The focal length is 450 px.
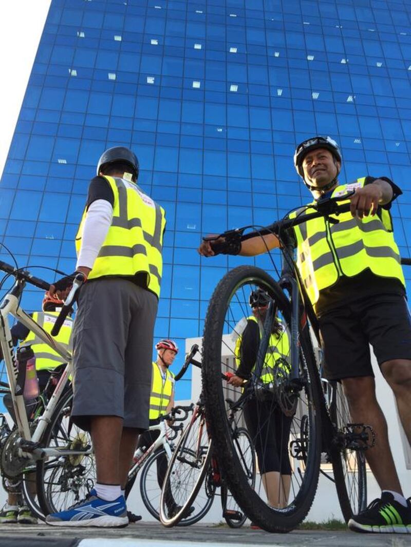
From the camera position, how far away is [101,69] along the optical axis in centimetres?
2991

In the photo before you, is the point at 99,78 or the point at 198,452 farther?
the point at 99,78

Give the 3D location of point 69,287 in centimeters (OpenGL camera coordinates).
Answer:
(-66, -7, -217)

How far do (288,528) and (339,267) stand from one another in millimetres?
1210

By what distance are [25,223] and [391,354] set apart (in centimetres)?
2375

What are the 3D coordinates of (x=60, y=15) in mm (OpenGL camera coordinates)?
(-10239, 18314, -31969)

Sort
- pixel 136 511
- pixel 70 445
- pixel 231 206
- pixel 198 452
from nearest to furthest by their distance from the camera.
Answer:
pixel 70 445 < pixel 198 452 < pixel 136 511 < pixel 231 206

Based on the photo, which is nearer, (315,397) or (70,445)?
(315,397)

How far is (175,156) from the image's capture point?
27.0 metres

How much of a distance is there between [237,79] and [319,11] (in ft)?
36.1

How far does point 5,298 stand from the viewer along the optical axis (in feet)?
8.33

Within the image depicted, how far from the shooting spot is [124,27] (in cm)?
3222

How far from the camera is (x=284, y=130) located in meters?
28.9

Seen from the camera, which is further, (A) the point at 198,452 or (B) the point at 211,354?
(A) the point at 198,452

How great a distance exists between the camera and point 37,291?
21.4 metres

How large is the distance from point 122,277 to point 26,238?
22.4 meters

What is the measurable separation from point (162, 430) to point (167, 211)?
68.5ft

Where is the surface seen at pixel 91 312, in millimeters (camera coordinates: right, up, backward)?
(-523, -178, -2076)

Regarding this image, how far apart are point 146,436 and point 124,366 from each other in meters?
2.83

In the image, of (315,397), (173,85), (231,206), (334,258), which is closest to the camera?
(315,397)

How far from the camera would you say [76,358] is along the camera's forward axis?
2008 mm

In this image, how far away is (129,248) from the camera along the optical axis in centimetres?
232

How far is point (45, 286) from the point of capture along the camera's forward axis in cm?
262
